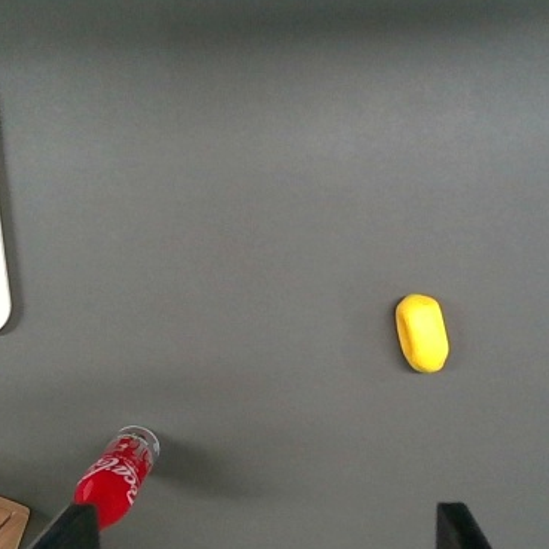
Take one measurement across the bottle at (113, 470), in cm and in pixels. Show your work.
True span ≈ 4.7 cm
Edges: (100, 459), (138, 491)
Apparent span = √((138 - 100)² + (491 - 459)²) = 50 px
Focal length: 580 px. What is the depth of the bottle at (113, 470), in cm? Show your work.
Depth = focal length × true span / apparent span = 580 × 4.7 / 50 = 54.5 cm
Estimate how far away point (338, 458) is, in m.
0.638
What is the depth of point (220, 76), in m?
0.558
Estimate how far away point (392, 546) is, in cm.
66.1
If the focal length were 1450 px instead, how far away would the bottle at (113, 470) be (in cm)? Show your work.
Depth = focal length × true span / apparent span = 1450 × 4.7 / 50 = 136.3 cm
